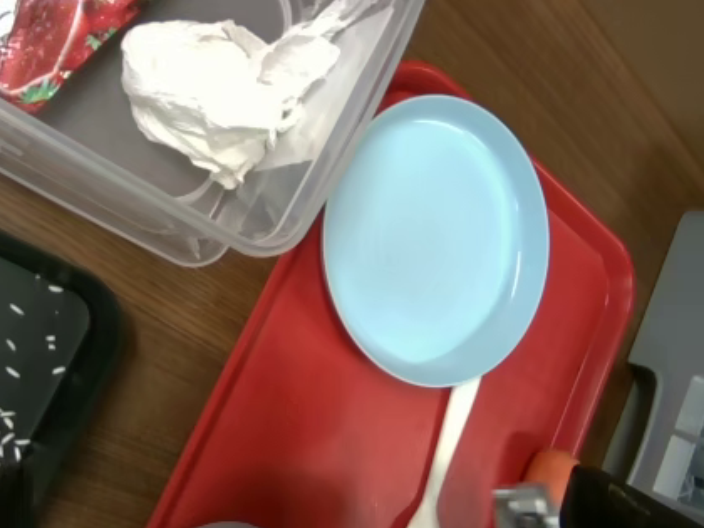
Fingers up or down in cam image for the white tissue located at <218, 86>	up
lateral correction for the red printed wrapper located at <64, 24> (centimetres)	10.8 left
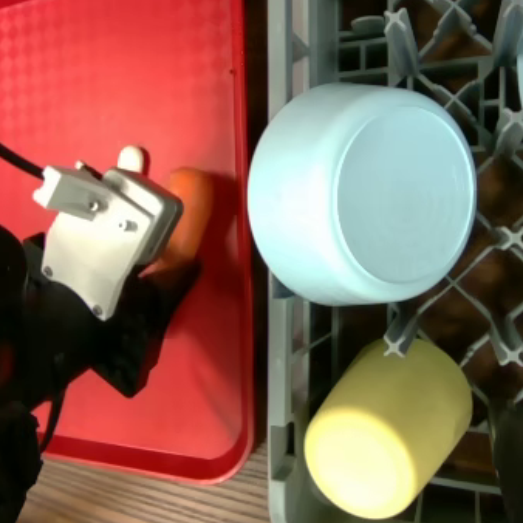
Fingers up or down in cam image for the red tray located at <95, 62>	up
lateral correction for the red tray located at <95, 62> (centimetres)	14.2 left
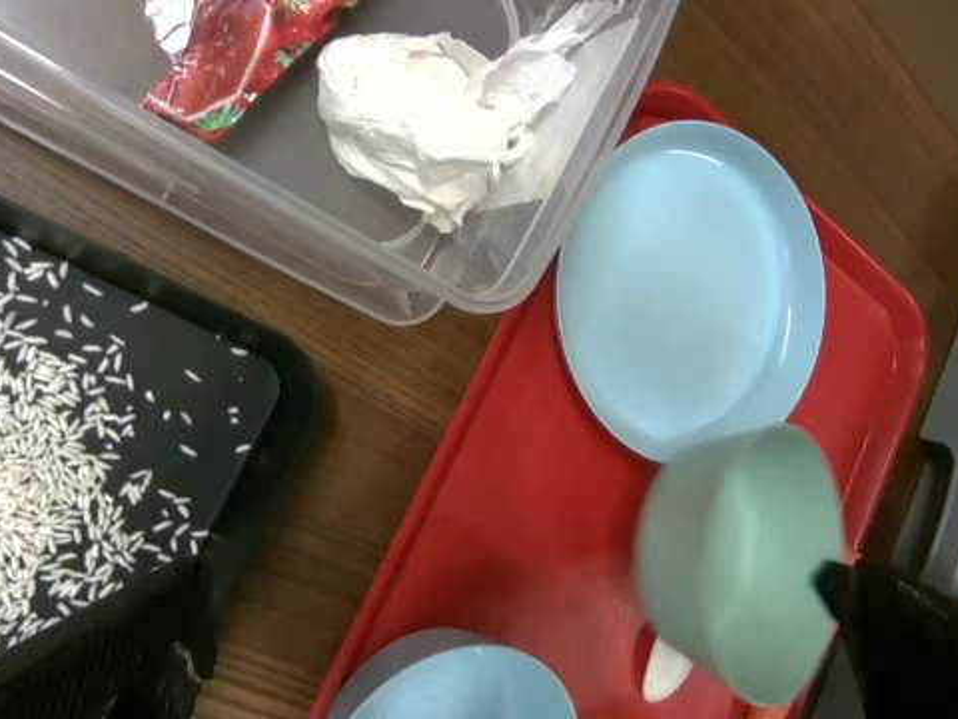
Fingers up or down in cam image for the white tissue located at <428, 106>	up
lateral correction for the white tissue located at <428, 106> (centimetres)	3.9 left
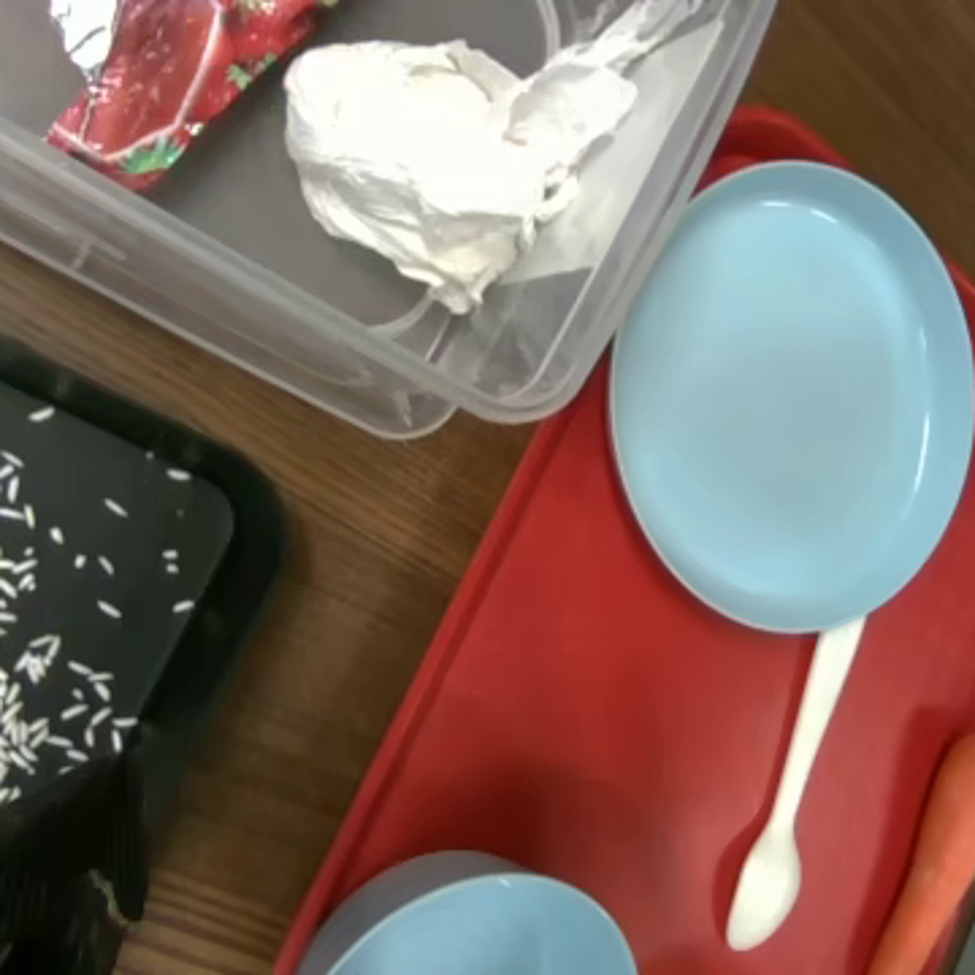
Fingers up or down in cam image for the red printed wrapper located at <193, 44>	up
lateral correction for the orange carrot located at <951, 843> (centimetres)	16.9 right
